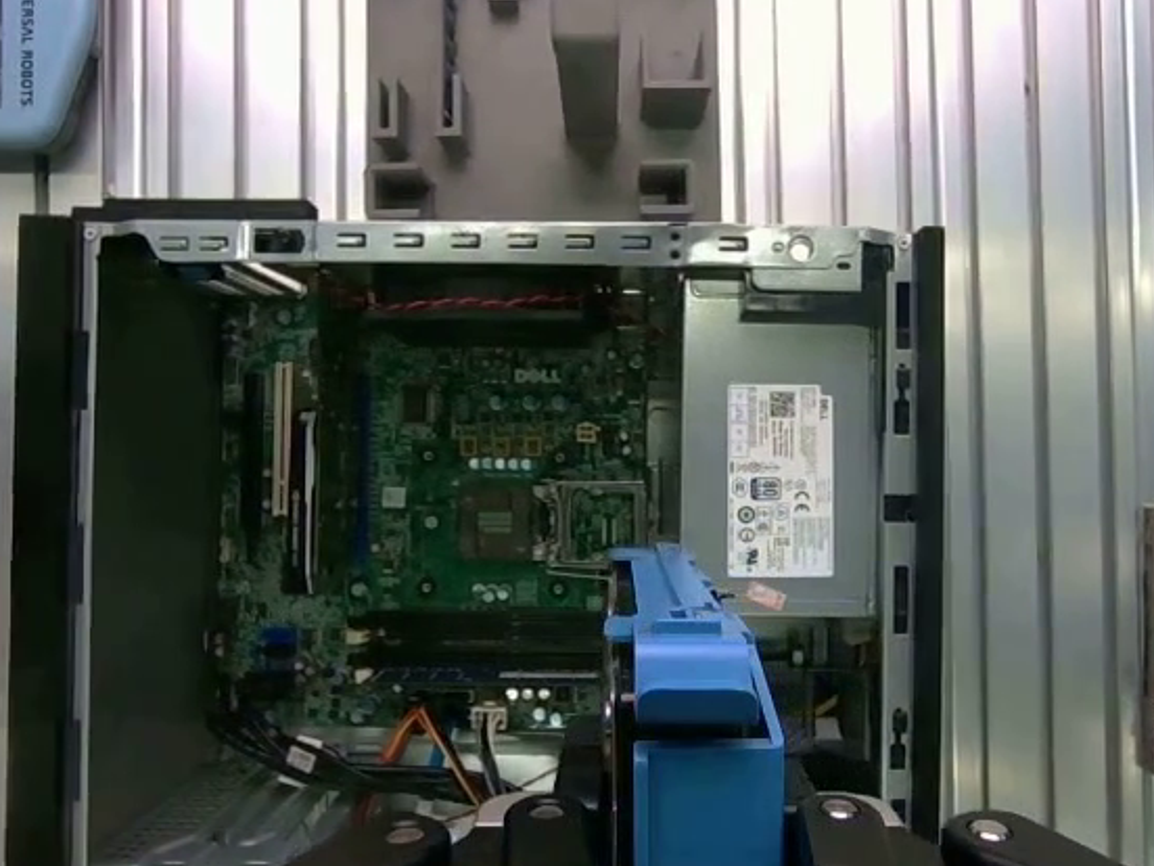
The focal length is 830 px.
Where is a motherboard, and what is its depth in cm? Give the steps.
Pixel: (431, 494)
Edges: (219, 509), (652, 521)
Size in the image = √((652 − 219)² + (521 − 509)²) = 433 px
Physical size ≈ 24.6 cm
Depth = focal length × physical size / size in the image = 830 × 24.6 / 433 = 47.2 cm
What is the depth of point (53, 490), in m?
0.316
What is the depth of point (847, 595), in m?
0.333
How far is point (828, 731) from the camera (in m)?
0.336
